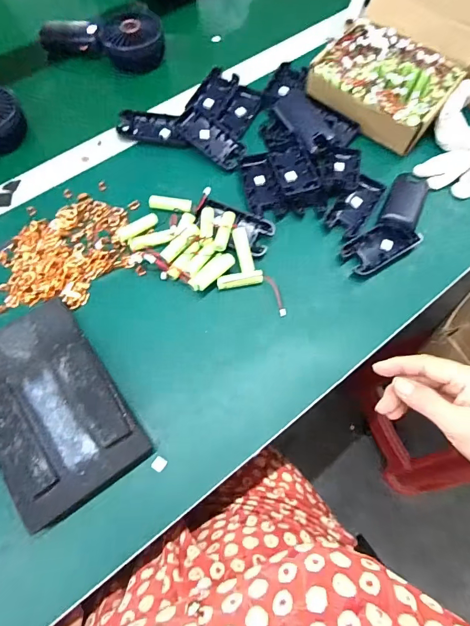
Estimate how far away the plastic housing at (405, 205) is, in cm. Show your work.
Edges: (410, 173), (392, 226)
True span ≈ 7.0 cm
Span in the image = √((410 − 392)² + (226 − 173)²) = 56 px
Focal length ≈ 380 px
Depth = focal length × true span / span in the image = 380 × 7.0 / 56 = 47.5 cm
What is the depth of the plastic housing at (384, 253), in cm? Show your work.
Edges: (353, 274), (418, 234)
True span ≈ 9.1 cm
Span in the image = √((418 − 353)² + (274 − 234)²) = 76 px
Depth = focal length × true span / span in the image = 380 × 9.1 / 76 = 45.5 cm
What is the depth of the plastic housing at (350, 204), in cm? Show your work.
Edges: (382, 184), (342, 240)
True span ≈ 8.6 cm
Span in the image = √((382 − 342)² + (240 − 184)²) = 69 px
Depth = focal length × true span / span in the image = 380 × 8.6 / 69 = 47.4 cm
